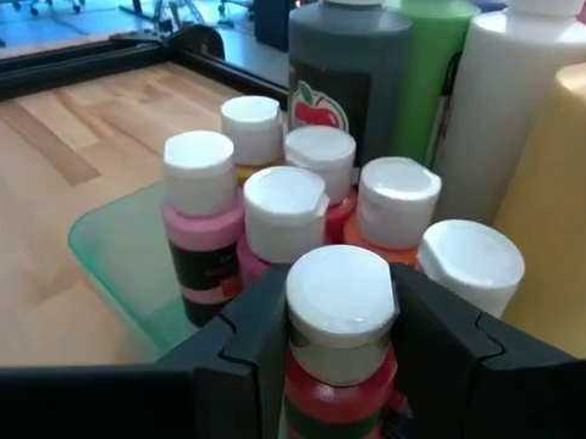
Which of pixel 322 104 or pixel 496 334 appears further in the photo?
pixel 322 104

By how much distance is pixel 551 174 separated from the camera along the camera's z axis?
4.28 inches

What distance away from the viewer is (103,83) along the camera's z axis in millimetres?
453

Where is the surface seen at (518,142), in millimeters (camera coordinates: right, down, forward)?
(93, -32, 159)

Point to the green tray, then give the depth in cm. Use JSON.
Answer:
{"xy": [103, 238], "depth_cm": 16.4}

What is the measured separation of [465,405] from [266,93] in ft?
1.287

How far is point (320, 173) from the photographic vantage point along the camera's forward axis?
137 mm

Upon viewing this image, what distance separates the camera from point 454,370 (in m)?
0.068

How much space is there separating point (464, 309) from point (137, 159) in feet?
0.999

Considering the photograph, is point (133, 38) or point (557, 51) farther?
point (133, 38)

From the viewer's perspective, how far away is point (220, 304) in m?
0.170

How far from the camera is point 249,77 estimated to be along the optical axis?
42.7cm

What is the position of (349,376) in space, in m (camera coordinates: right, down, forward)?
(0.013, 0.037, 0.092)

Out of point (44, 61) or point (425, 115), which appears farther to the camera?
point (44, 61)

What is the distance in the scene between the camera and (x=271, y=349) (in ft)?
0.241

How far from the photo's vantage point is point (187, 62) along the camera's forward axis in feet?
1.628

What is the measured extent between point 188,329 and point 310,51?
0.140 m

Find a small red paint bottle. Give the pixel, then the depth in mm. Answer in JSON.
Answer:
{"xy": [340, 335], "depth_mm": 83}

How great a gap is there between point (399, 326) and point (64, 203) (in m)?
0.266
